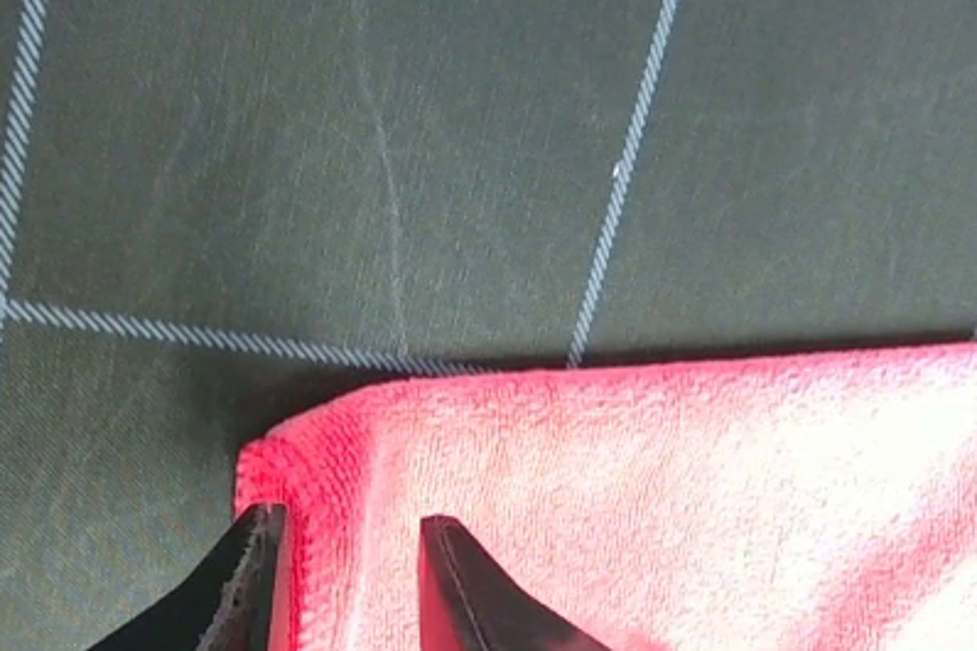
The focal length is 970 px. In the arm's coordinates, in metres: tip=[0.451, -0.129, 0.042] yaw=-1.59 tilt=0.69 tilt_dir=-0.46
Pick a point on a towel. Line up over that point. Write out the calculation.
Towel: at (941, 504)
Going straight down, the gripper lands at: (315, 490)
Error right in the image ≈ 0.150 m
Error up in the image ≈ -0.022 m
Image right, in the arm's axes = (cos(yaw), sin(yaw)) = (cos(-1.59), sin(-1.59)) = (-0.019, -1.000)
Image up, in the arm's axes = (-sin(yaw), cos(yaw)) = (1.000, -0.019)
Move = error right × image right + error up × image up = 0.150 × (-0.019, -1.000) + (-0.022) × (1.000, -0.019) = (-0.025, -0.150) m
Goal = tip + move = (0.451, -0.129) + (-0.025, -0.150) = (0.426, -0.279) m
Length of the move = √((-0.025)² + (-0.150)²) = 0.152 m
Lined up before moving (within 0.02 m)? 0.152 ≥ 0.02, so no
